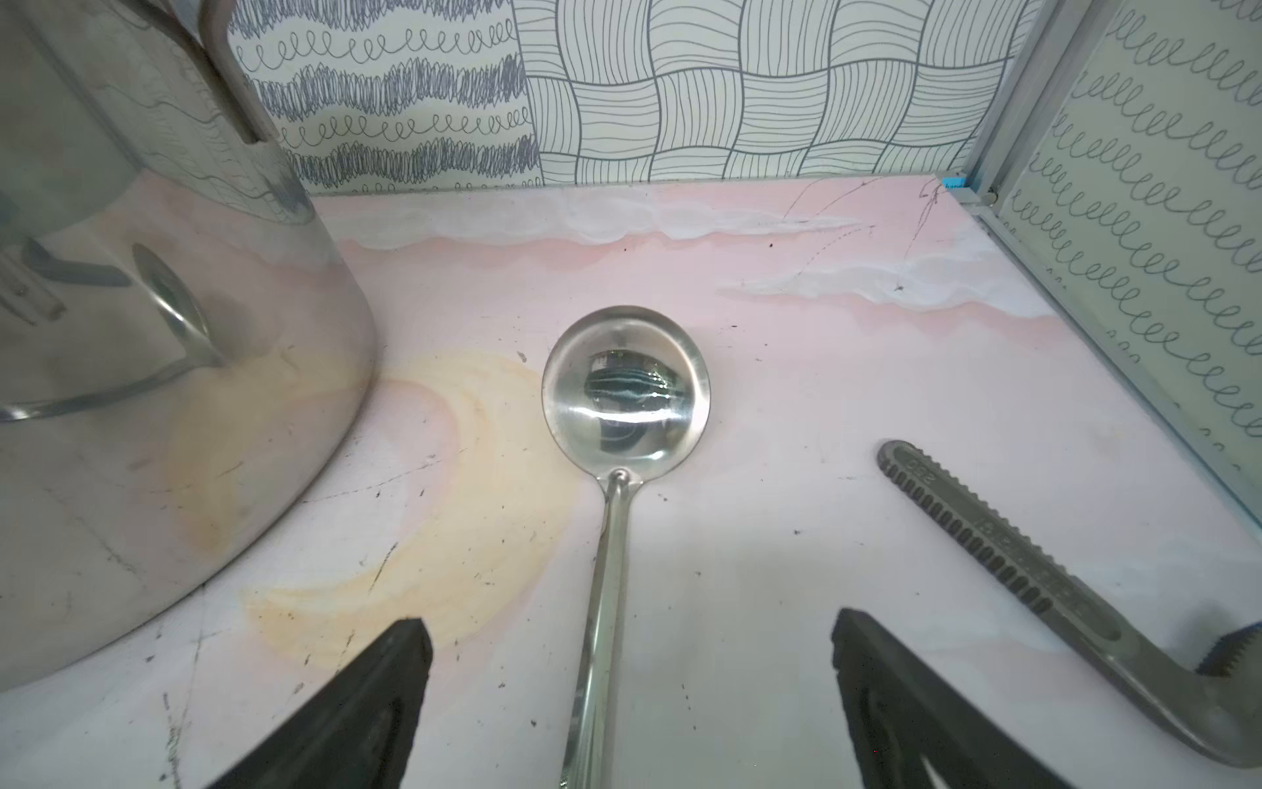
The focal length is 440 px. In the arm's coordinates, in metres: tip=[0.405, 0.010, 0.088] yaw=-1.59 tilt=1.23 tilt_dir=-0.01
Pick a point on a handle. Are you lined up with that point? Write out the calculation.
Handle: pixel (585, 743)
Where the gripper would land if lowered straight down: (634, 710)
Offset right in the picture ≈ -0.016 m
Offset up in the picture ≈ -0.008 m
Picture right, in the arm's axes = (cos(yaw), sin(yaw)) = (cos(-1.59), sin(-1.59)) = (-0.019, -1.000)
Picture up, in the arm's axes = (-sin(yaw), cos(yaw)) = (1.000, -0.019)
Move = offset right × picture right + offset up × picture up = -0.016 × (-0.019, -1.000) + (-0.008) × (1.000, -0.019) = (-0.008, 0.016) m
Goal = tip + move = (0.405, 0.010) + (-0.008, 0.016) = (0.397, 0.026) m
Length of the move = √((-0.008)² + 0.016²) = 0.018 m
Lined up (within 0.02 m)? 0.018 < 0.02, so yes
